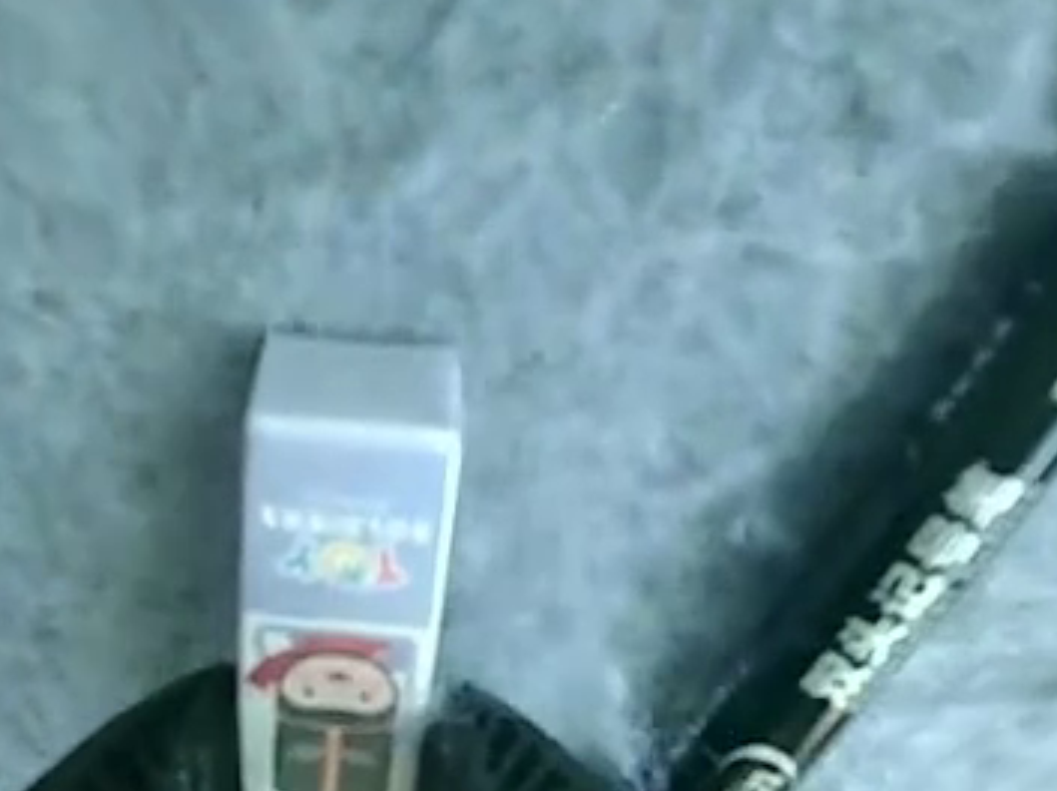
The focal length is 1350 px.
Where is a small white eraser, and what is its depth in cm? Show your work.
Pixel: (351, 510)
Edges: (237, 646), (437, 666)
Span in pixels = sqrt((437 - 237)^2 + (666 - 646)^2) = 201 px
True span: about 1.6 cm
Depth = focal length * true span / span in pixels = 1350 * 1.6 / 201 = 10.7 cm
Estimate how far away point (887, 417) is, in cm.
10.3
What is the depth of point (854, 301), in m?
0.098
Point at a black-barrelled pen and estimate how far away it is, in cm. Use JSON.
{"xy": [935, 570], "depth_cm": 10.6}
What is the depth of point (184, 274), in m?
0.104
